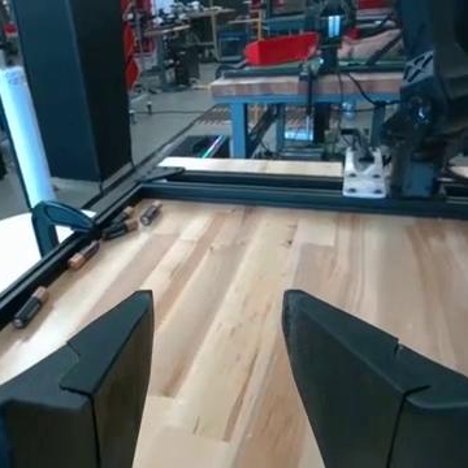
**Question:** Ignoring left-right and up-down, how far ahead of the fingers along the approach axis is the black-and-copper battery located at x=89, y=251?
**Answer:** roughly 35.1 cm

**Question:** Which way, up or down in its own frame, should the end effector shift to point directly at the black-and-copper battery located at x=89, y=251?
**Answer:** down

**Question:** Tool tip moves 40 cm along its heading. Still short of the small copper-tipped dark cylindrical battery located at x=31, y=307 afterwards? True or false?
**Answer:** false

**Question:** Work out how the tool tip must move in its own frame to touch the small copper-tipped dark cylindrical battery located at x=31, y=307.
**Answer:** 15.6 cm to the left, 14.2 cm down, 25.3 cm forward

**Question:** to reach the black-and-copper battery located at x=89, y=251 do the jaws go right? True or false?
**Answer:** false

